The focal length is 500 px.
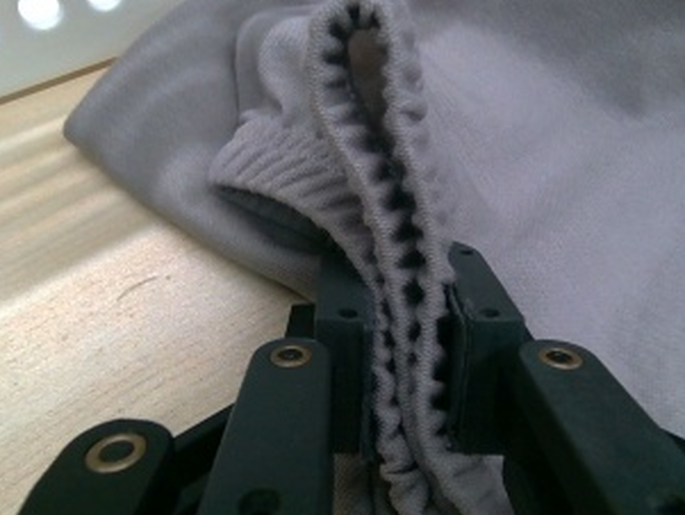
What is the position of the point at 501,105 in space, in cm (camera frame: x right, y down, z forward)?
(4.1, -3.9, 12.5)

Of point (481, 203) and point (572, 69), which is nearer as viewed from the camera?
point (481, 203)

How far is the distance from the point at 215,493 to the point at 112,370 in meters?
0.07

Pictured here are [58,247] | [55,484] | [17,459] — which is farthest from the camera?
[58,247]

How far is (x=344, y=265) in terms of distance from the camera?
0.09m

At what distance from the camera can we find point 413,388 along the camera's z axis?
8.1cm

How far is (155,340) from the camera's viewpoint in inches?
4.30

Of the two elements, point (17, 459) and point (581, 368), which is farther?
point (17, 459)

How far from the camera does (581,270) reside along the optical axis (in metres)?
0.11

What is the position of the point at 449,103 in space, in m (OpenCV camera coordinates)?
(0.026, -0.038, 0.120)

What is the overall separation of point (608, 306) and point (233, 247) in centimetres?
7.8

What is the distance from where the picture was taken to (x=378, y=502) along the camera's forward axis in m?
0.08

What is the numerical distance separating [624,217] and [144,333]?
116 mm

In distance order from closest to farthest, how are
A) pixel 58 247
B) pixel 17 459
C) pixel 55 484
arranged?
pixel 55 484 → pixel 17 459 → pixel 58 247

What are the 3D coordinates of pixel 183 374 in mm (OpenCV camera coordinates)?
(-34, 25, 107)

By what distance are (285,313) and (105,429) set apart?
0.136ft

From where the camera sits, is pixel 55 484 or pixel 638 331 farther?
pixel 638 331

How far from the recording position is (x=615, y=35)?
5.00 inches

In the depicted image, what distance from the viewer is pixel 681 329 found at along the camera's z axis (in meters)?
0.10

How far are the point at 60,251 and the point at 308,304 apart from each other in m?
0.06

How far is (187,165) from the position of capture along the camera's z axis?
0.328 ft

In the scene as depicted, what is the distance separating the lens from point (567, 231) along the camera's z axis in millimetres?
112
